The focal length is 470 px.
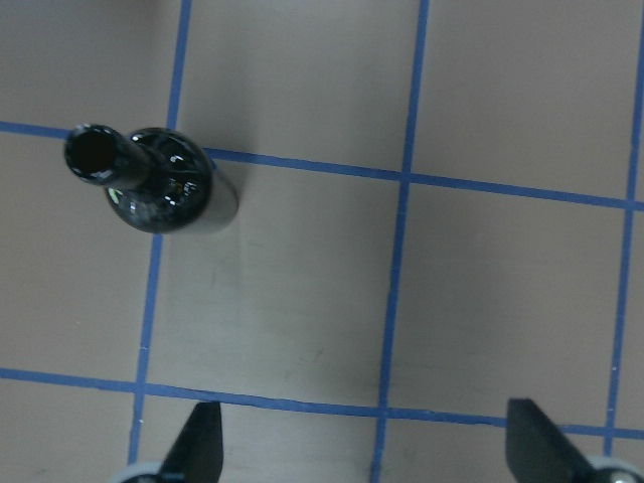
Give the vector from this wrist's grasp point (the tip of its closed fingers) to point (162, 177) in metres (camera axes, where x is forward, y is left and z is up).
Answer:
(0.115, 0.109, 0.096)

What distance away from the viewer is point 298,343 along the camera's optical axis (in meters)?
0.470

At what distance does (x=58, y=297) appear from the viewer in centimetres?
45.7

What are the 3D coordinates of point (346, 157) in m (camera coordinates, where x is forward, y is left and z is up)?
(0.476, -0.021, 0.085)

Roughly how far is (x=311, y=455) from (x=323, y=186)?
27.2 cm

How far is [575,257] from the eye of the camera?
48.8 cm

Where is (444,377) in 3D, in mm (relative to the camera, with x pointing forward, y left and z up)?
(479, -121, -141)

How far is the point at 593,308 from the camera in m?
0.489

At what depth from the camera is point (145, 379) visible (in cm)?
46.1

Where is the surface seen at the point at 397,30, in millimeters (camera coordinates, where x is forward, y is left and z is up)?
(480, -74, 217)

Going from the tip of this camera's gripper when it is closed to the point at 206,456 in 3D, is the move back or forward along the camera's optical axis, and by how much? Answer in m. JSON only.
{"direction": "back", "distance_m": 0.032}

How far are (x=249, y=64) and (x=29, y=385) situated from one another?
38.5cm

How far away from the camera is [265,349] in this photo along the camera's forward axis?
468 mm

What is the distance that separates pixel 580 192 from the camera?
19.28 inches

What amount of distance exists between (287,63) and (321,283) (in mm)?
226

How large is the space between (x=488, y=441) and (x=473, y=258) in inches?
7.48

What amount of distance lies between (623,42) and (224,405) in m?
0.564

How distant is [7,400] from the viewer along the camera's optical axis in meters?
0.453

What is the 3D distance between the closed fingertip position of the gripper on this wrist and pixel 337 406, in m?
0.329

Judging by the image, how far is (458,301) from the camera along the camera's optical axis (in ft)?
1.576

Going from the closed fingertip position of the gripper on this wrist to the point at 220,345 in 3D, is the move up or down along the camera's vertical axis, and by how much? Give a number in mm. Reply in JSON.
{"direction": "down", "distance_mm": 47}

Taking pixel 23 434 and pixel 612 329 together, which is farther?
pixel 612 329

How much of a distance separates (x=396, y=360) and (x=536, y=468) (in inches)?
14.04
